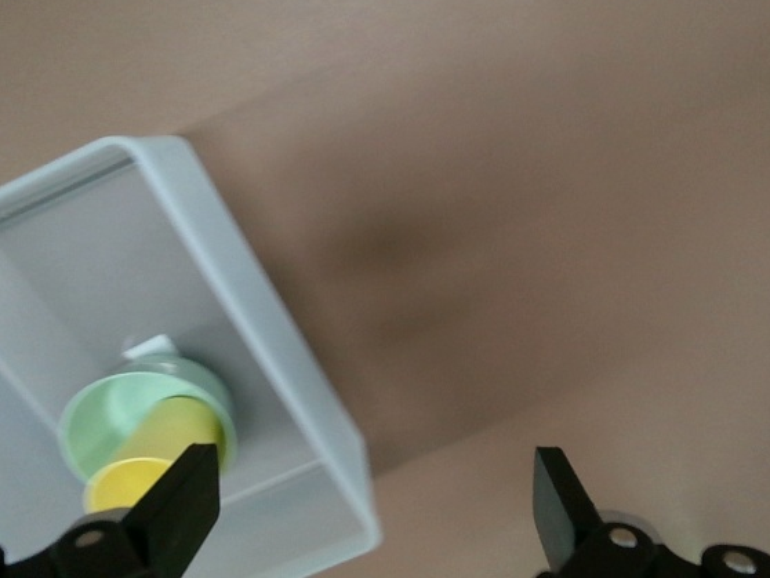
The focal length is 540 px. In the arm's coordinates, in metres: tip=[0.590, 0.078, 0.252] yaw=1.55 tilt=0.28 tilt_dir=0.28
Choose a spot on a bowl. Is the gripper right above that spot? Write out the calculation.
Bowl: at (106, 406)
Going straight down, the gripper lands at: (368, 217)
Gap right in the picture ≈ -0.209 m
Gap up in the picture ≈ -0.134 m
Picture right, in the arm's axes = (cos(yaw), sin(yaw)) = (cos(1.55), sin(1.55)) = (0.021, 1.000)
Picture up, in the arm's axes = (-sin(yaw), cos(yaw)) = (-1.000, 0.021)
Move = gap right * picture right + gap up * picture up = -0.209 * (0.021, 1.000) + (-0.134) * (-1.000, 0.021) = (0.130, -0.212) m
Goal = tip + move = (0.590, 0.078) + (0.130, -0.212) = (0.720, -0.134) m
Distance to move = sqrt(0.130^2 + (-0.212)^2) = 0.249 m
Lined up (within 0.02 m)? 0.249 >= 0.02, so no
